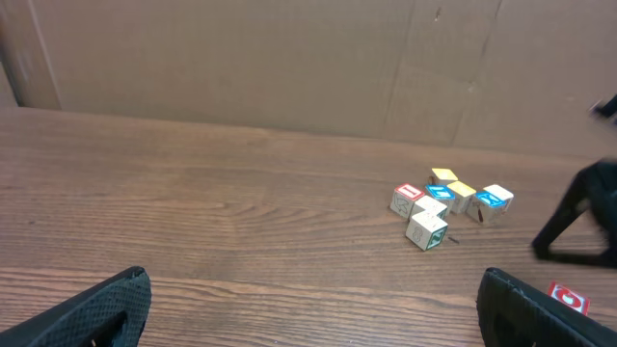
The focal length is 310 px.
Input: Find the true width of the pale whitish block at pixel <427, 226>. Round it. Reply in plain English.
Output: The estimated width of the pale whitish block at pixel <427, 226> is 4 cm.
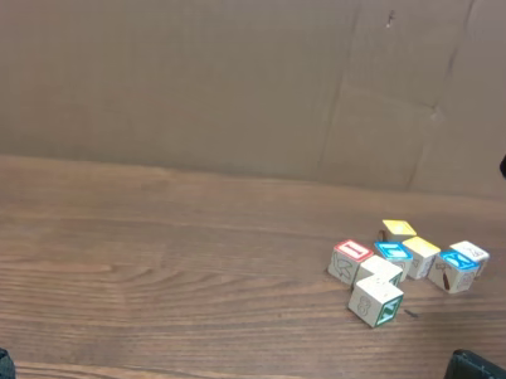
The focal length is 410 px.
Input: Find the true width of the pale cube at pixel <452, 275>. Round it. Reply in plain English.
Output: The estimated width of the pale cube at pixel <452, 275> is 4 cm.
